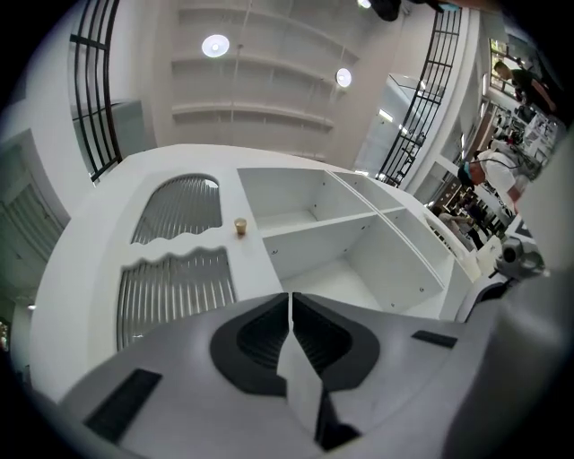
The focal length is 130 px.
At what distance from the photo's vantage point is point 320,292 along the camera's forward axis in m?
0.43

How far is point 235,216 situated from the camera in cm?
24.4

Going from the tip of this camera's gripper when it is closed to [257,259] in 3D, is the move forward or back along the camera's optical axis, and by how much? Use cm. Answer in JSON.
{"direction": "forward", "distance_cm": 8.3}

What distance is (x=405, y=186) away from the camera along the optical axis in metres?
3.00

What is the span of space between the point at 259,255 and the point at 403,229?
682mm

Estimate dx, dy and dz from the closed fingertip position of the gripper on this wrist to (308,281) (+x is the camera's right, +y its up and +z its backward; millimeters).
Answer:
(54, -129, -342)

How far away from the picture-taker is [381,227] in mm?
396

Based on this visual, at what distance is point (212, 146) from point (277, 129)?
3.27 metres

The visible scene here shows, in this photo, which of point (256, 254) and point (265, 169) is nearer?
point (256, 254)

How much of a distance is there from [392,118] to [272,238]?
23.460ft

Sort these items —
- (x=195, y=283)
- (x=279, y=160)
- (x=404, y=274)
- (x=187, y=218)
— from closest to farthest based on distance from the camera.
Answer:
1. (x=195, y=283)
2. (x=187, y=218)
3. (x=404, y=274)
4. (x=279, y=160)

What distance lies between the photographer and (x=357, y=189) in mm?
741

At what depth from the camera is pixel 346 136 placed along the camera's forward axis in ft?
13.95

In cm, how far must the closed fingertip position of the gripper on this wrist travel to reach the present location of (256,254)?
10.8

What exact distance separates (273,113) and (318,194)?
4.26 m

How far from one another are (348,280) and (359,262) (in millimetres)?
84

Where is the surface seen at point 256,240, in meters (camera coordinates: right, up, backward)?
(-0.054, -0.020, -0.217)

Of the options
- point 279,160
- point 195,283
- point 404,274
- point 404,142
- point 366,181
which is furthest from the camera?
point 404,142

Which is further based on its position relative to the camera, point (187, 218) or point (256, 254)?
point (187, 218)

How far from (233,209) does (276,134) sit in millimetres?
4699

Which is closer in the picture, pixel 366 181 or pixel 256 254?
pixel 256 254

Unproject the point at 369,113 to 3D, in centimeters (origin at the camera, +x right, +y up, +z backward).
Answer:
(260.2, 381.7, -329.9)

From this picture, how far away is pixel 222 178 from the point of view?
33.2 cm

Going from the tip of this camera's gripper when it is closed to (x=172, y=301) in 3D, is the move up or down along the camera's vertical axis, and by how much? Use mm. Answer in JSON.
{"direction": "down", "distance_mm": 38}

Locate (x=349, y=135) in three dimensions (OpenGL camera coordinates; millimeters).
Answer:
(2158, 3402, -4172)

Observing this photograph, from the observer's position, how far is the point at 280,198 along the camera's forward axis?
0.60 metres

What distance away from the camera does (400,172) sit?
3561mm
